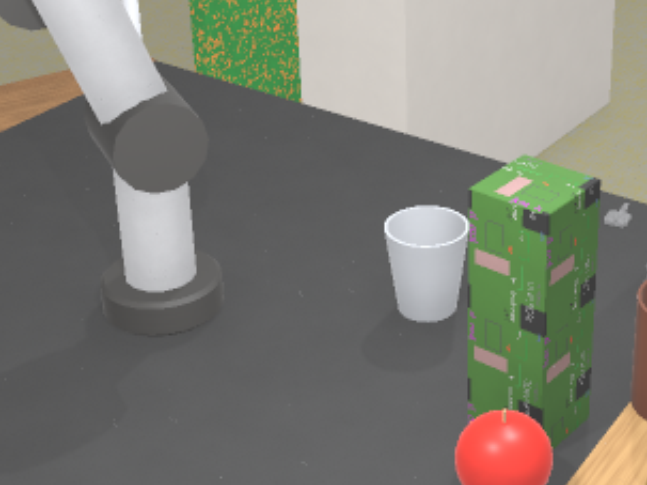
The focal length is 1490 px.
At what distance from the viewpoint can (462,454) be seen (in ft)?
3.634

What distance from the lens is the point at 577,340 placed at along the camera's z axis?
3.798ft

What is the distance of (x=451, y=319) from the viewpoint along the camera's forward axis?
4.451ft

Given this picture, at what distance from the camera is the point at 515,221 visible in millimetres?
1084

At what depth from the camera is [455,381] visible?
50.09 inches

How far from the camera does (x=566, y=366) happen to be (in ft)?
3.795

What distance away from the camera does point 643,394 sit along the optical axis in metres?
1.197

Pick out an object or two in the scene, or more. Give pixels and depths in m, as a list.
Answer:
- box (532,293): 1.102 m
- cup (425,268): 1.317 m

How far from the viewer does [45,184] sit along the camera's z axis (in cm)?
162.4
